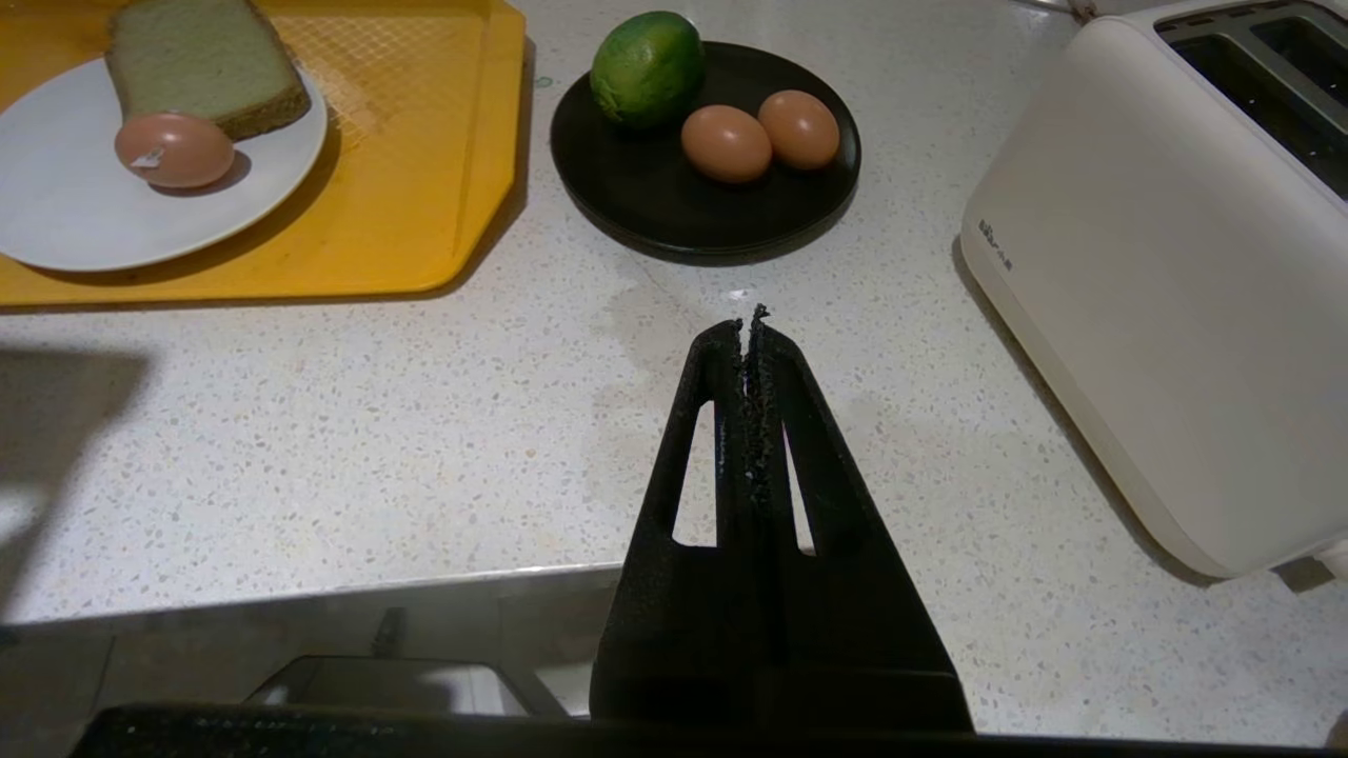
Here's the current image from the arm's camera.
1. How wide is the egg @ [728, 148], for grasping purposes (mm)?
54 mm
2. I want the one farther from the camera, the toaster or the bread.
the bread
